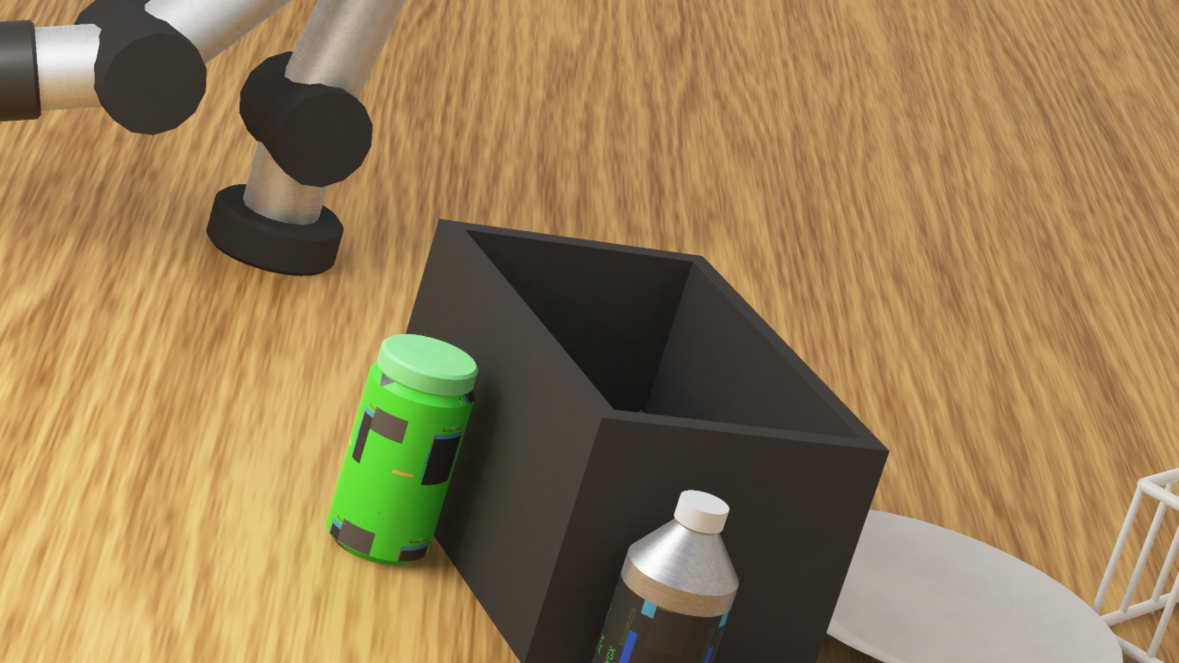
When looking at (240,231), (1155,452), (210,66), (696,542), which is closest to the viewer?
(696,542)

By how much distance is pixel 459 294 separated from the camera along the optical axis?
2247 millimetres

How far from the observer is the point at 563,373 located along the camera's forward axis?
2.094 m

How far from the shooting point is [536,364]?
212.9 cm

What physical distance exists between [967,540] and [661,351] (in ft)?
0.864

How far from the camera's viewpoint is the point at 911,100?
3621mm

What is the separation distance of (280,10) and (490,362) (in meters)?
1.136

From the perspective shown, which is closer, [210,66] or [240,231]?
[240,231]

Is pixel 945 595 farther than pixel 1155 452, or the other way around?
pixel 1155 452

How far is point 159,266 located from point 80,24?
196 mm

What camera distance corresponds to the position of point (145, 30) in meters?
2.414

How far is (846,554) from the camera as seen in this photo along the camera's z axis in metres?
2.151

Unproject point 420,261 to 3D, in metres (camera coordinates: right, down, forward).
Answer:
(-0.133, -0.055, 2.718)

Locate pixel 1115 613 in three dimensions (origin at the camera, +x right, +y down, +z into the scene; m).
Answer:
(0.371, 0.199, 2.427)

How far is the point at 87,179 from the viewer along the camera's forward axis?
2674 millimetres

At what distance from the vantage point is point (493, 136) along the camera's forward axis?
10.105 ft

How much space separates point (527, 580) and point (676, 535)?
0.398ft
